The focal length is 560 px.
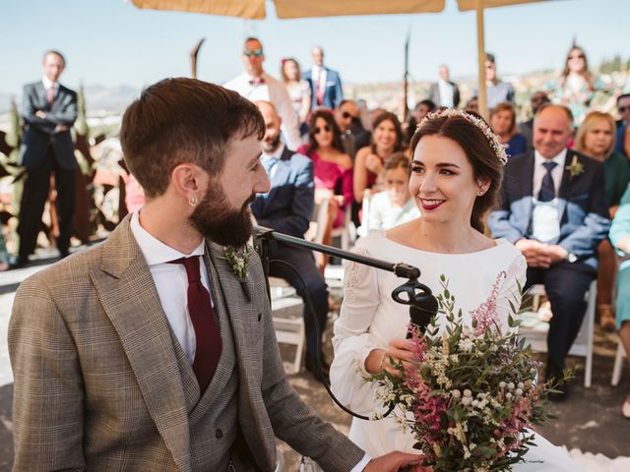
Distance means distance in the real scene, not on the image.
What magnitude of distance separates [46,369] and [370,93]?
15.4 m

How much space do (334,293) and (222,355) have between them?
14.0 ft

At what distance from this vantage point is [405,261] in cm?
223

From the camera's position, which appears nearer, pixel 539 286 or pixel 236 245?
pixel 236 245

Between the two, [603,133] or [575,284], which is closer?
[575,284]

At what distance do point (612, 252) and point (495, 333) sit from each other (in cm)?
421

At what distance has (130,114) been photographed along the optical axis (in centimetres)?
150

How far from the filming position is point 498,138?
7.94 ft

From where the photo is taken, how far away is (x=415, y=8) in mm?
4215

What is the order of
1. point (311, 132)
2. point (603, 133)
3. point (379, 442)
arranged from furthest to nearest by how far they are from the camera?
point (311, 132)
point (603, 133)
point (379, 442)

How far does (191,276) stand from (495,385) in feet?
2.82

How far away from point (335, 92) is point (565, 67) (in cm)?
365

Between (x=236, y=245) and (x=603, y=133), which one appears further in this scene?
(x=603, y=133)

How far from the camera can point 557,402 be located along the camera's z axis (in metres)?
3.66

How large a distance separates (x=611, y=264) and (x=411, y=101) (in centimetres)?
891

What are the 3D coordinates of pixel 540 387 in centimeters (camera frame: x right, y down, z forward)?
(57, 39, 142)

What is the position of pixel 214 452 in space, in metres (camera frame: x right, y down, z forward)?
(-0.28, 0.61, 1.57)

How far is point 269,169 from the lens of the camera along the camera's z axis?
451 centimetres

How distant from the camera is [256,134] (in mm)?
1607

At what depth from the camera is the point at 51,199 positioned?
7.65 meters

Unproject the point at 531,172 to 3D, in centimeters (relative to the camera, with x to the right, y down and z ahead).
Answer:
(164, -48, 423)

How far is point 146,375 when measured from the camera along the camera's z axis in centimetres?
139

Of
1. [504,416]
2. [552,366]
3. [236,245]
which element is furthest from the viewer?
[552,366]
